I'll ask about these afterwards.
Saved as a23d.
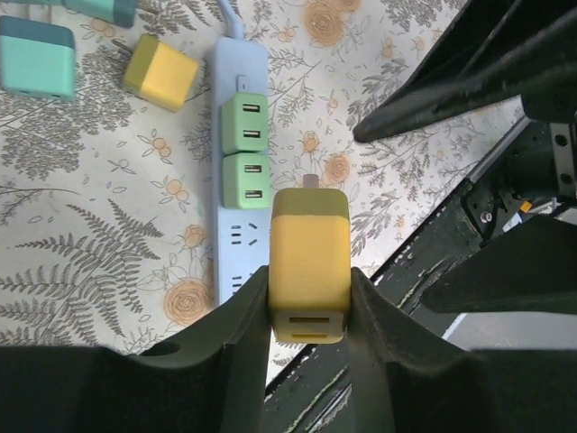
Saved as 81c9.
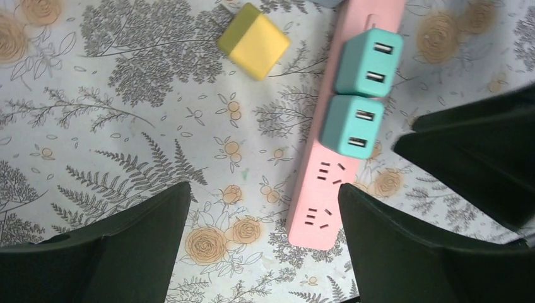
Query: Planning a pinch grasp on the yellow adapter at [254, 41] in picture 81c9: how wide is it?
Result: 44 mm
